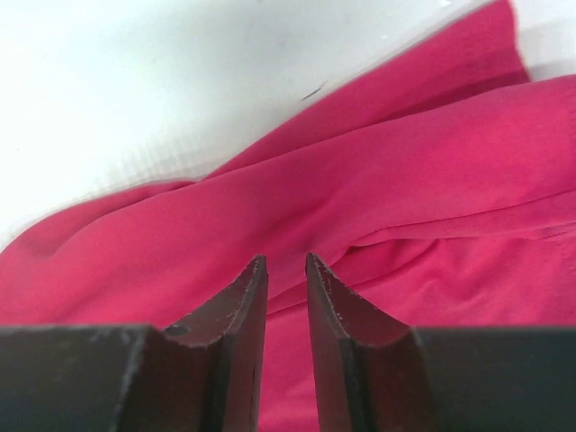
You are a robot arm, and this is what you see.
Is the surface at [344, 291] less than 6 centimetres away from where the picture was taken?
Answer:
No.
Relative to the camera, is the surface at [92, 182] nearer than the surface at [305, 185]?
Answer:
No.
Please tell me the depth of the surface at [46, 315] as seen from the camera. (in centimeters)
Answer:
Approximately 19.8 centimetres.
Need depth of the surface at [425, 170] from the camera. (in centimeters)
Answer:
Approximately 13.4 centimetres.
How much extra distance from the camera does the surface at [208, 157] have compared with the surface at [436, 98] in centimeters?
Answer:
Approximately 2.5 centimetres.
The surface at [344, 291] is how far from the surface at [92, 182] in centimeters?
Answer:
Approximately 15.5 centimetres.
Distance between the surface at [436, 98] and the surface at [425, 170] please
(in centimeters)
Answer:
Approximately 4.1 centimetres.
